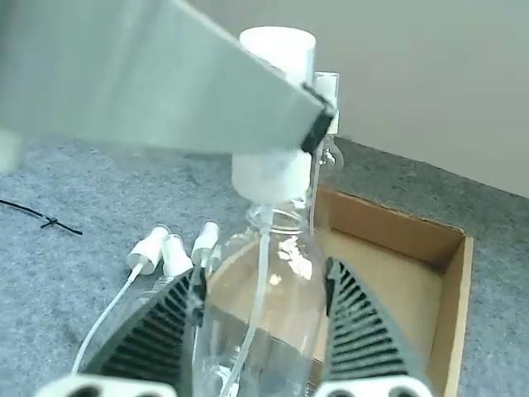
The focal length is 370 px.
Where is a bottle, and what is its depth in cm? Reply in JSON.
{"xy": [265, 298], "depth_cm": 11.7}
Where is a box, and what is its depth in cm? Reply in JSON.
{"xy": [412, 260], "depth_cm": 32.2}
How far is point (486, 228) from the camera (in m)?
0.366
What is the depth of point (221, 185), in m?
0.395
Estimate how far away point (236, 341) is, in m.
0.121
